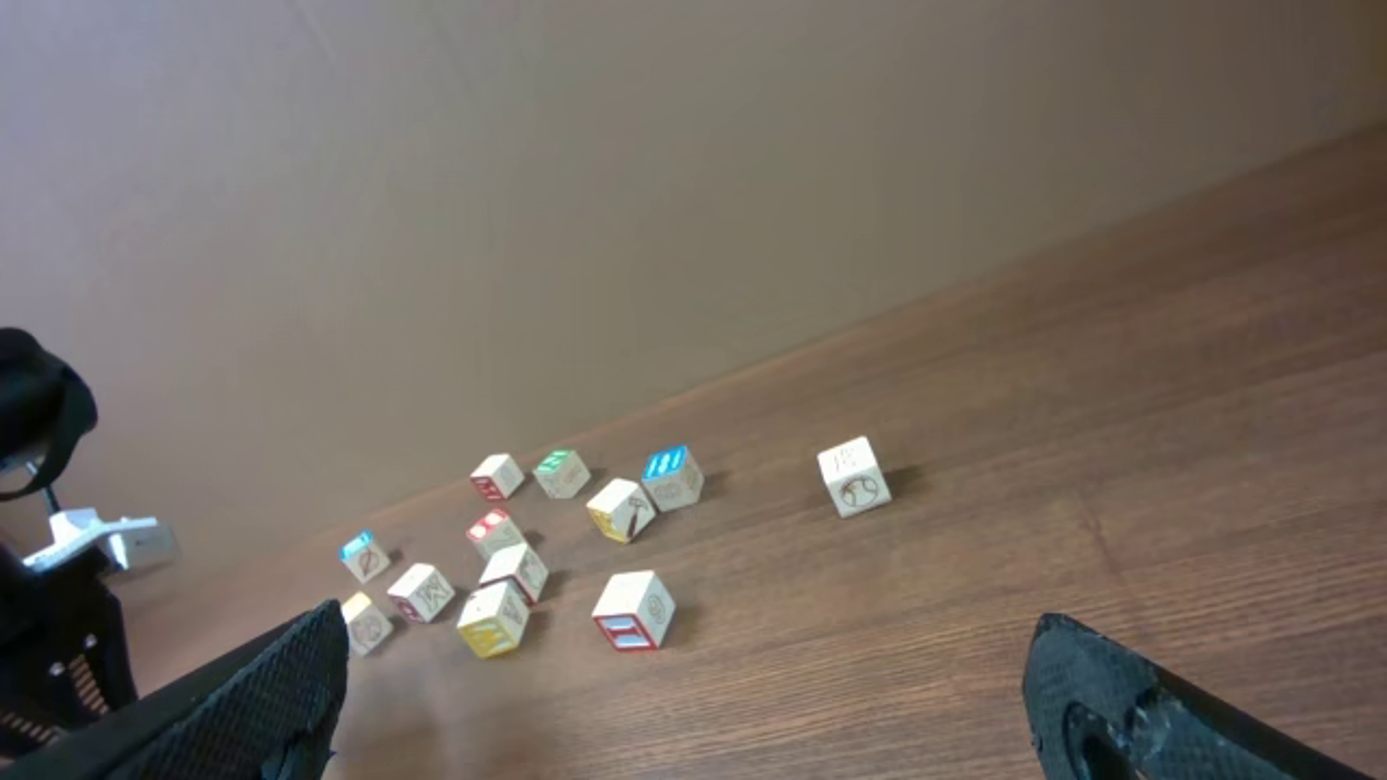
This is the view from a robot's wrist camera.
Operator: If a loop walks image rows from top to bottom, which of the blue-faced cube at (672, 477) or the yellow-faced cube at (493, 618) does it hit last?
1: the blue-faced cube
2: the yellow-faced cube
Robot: 2
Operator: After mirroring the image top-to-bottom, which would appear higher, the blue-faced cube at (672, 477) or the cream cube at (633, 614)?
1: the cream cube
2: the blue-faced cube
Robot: 1
